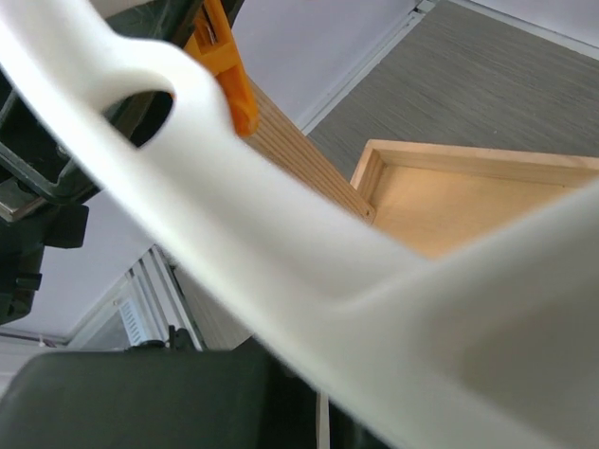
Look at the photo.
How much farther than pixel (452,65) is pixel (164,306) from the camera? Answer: 0.126 meters
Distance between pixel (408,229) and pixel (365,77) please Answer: 0.323 meters
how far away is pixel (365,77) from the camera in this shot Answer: 0.734 meters
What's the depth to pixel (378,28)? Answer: 0.781 meters
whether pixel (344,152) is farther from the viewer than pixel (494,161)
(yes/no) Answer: Yes
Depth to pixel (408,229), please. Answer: 0.565 meters
